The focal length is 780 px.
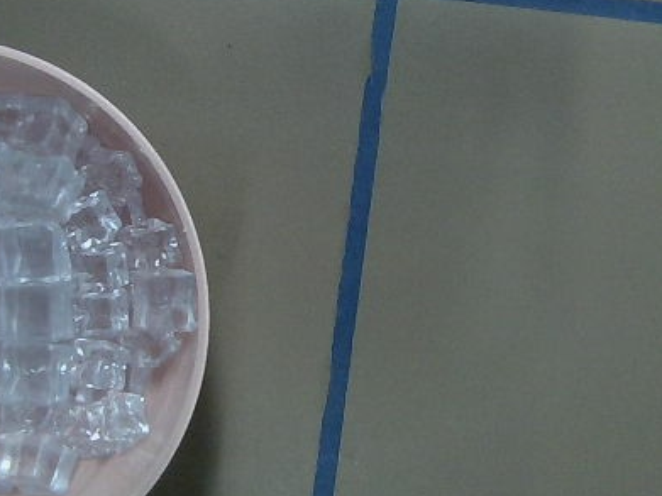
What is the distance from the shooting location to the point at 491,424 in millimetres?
379

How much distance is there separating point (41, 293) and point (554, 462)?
248 millimetres

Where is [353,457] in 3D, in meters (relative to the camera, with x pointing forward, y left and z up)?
(0.379, -0.010, -0.101)

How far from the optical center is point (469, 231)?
0.375 m

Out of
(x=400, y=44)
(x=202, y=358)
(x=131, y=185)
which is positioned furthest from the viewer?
(x=400, y=44)

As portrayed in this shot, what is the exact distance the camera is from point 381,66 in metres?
0.370

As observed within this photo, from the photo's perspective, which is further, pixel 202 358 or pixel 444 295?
pixel 444 295

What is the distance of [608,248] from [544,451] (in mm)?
102

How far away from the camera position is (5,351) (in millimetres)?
317

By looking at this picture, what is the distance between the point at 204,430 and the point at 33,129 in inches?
6.40

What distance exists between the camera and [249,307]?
376 mm

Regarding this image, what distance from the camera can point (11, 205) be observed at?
31.4 cm

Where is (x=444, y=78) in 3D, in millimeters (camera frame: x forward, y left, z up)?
(371, -54, 80)

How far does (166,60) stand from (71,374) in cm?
15.3

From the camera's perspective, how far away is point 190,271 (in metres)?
0.305

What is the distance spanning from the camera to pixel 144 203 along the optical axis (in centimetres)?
32.5

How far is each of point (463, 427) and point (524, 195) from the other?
0.114 m

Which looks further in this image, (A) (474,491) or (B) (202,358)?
(A) (474,491)

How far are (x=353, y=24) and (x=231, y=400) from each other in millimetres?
189

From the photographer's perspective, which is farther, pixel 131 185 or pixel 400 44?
pixel 400 44

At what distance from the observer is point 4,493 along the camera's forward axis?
328 mm

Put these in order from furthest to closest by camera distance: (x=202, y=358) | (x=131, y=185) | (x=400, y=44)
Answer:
(x=400, y=44), (x=131, y=185), (x=202, y=358)

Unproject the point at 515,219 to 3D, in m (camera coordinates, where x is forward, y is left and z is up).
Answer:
(0.374, -0.087, 0.014)
